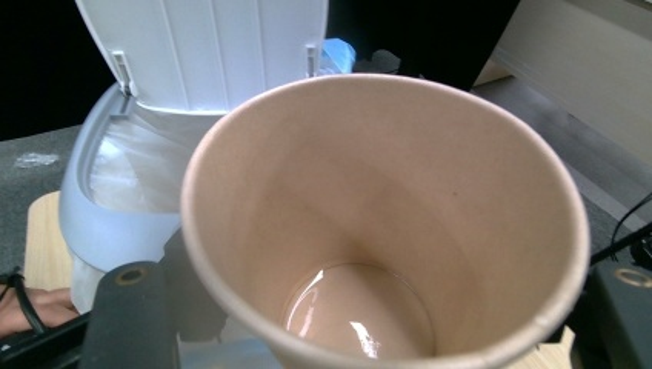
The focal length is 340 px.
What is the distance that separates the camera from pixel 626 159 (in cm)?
156.8

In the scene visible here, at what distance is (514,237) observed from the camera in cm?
8.4

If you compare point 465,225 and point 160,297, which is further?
point 465,225

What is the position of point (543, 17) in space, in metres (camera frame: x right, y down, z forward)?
(0.886, -0.675, 1.346)

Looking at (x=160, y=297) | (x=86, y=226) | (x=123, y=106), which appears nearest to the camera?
(x=160, y=297)

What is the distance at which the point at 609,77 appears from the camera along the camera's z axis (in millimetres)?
1220

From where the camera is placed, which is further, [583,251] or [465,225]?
[465,225]

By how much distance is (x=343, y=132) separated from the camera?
0.12 metres

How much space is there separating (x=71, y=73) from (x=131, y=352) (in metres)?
1.55

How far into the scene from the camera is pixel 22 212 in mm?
1228

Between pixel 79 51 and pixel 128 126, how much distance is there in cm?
125.8

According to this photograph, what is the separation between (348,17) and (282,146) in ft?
5.44

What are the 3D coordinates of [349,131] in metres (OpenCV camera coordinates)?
(0.008, -0.018, 0.115)

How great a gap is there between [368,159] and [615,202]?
1751 millimetres

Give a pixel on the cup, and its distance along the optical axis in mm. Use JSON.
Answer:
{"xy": [385, 223], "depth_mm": 150}

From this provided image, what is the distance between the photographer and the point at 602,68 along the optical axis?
4.033 feet

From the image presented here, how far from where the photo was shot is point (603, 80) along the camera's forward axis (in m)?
1.24

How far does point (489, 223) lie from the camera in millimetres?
93
